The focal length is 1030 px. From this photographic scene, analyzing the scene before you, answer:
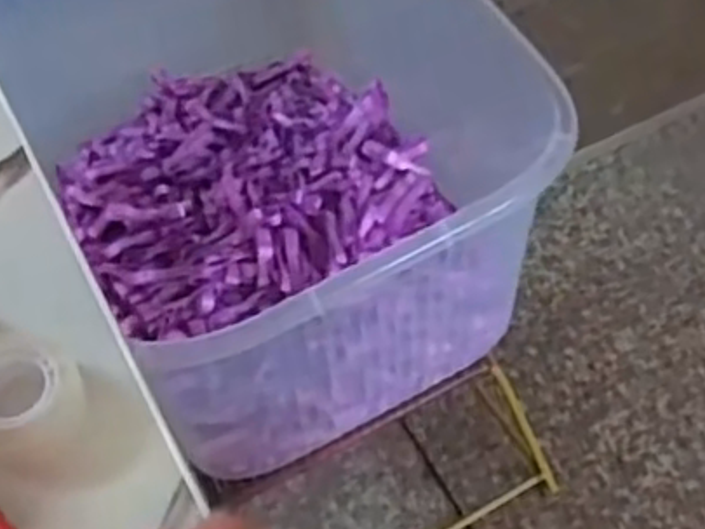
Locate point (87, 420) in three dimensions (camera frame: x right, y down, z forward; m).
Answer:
(-0.100, 0.059, 0.394)

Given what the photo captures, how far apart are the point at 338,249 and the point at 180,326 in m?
0.138

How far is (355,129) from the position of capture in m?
0.914

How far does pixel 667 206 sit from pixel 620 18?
0.383 meters

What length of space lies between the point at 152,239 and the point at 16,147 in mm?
382

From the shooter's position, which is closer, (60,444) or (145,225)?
(60,444)

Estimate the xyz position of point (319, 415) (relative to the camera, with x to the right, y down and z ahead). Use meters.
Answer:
(-0.025, 0.115, 0.789)

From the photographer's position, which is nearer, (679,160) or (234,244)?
(234,244)

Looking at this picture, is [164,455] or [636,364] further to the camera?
[636,364]

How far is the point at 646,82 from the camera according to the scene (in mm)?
1557

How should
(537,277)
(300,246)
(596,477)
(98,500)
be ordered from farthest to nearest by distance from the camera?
(537,277) → (596,477) → (300,246) → (98,500)

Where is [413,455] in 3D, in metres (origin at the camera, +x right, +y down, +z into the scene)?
(0.070, 0.219, 1.191)

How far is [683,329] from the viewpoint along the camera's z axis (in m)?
1.269

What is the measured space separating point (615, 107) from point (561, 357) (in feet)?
1.592

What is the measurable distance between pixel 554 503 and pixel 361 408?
437 mm

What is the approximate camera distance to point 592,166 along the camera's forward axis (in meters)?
1.483

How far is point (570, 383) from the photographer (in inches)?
48.21

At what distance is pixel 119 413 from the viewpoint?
397 millimetres

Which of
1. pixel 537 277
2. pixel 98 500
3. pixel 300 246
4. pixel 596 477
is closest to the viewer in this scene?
pixel 98 500

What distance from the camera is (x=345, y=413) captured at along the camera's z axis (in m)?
0.781

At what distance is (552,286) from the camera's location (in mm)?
1320

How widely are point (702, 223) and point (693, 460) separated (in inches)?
13.73

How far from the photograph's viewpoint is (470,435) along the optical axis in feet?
3.910
